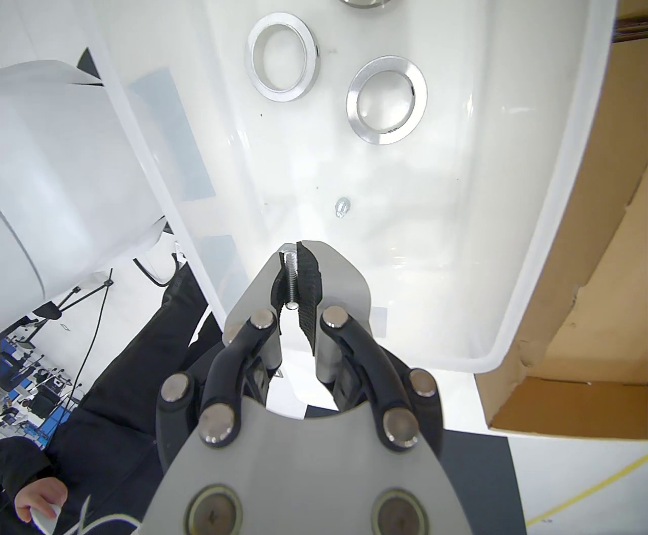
From where the picture was taken, the bolt @ 290,282 is about 0.123 meters away.
Judging by eye, the spot at pixel 175,362 is 0.720 meters from the camera.
The distance from the camera to the spot at pixel 235,193 is 0.233 meters.
Between the spot at pixel 109,478 and the spot at pixel 335,311, the one that comes first in depth is the spot at pixel 335,311.
The spot at pixel 480,491 has a depth from the camera of 0.661 meters.
The spot at pixel 484,18 has a depth from the camera of 0.124 meters.
